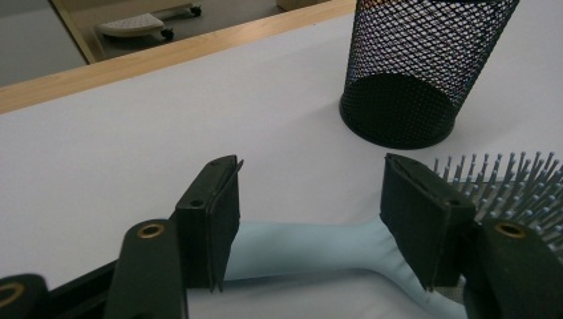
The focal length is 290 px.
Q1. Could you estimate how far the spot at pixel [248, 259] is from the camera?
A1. 12.7 centimeters

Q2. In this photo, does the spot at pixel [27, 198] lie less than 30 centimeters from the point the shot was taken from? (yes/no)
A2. yes

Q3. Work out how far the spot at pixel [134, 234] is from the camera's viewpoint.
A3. 6.6 centimeters

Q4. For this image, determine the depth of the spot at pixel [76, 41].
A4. 106.9 centimeters

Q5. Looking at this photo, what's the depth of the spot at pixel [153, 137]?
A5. 21.4 centimeters

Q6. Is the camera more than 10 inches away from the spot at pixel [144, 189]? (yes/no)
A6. no

